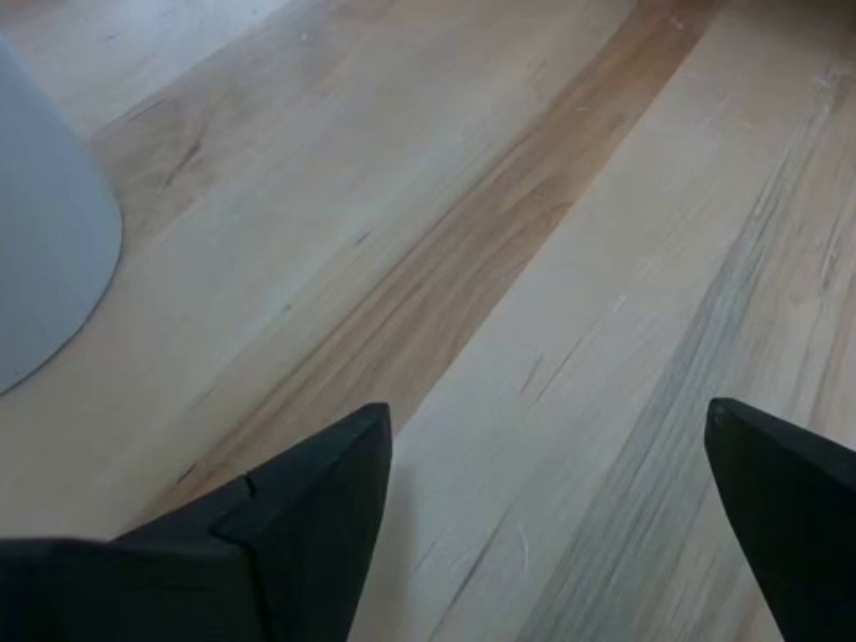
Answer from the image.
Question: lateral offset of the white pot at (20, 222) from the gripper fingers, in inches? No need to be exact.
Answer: 4 left

